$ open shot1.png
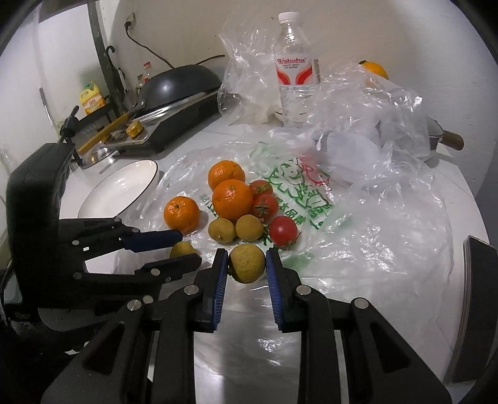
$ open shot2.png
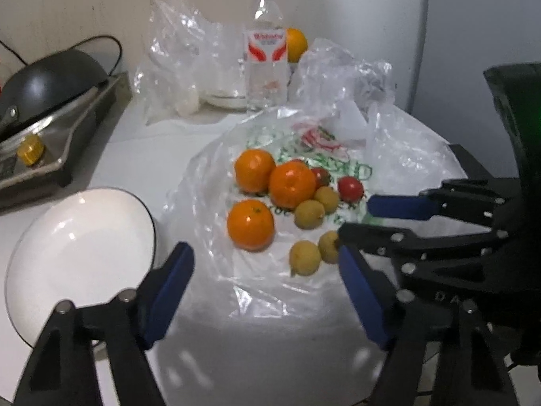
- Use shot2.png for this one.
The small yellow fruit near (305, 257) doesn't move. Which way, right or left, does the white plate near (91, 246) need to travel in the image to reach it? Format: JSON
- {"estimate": "right"}
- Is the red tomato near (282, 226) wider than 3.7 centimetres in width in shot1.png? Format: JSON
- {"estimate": false}
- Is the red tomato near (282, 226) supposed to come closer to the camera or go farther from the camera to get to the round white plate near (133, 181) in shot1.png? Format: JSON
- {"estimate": "farther"}
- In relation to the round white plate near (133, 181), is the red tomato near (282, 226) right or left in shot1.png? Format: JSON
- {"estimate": "right"}
